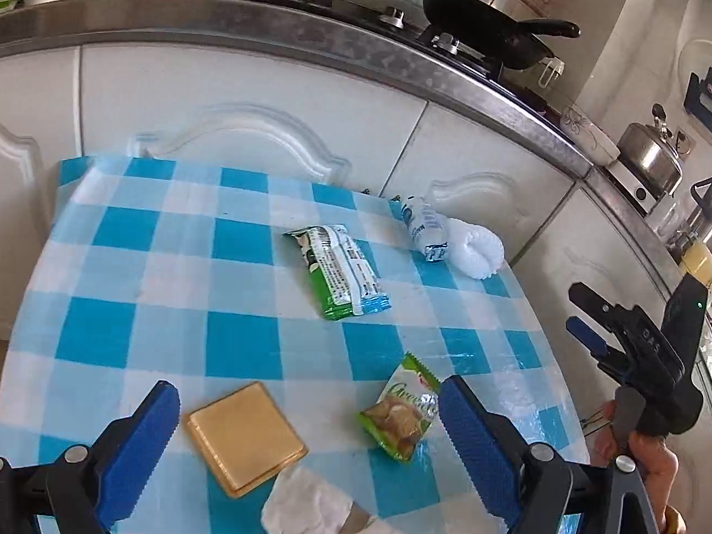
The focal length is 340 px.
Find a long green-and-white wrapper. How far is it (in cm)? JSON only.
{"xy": [339, 271], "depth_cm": 31.0}
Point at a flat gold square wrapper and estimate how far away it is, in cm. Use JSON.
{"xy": [246, 437], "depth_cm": 19.3}
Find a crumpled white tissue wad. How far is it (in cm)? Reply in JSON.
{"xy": [333, 524], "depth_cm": 15.5}
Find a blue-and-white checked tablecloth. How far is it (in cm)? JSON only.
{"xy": [138, 282], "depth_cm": 24.6}
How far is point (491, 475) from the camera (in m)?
0.069
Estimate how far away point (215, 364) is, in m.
0.228
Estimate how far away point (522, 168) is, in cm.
45.4
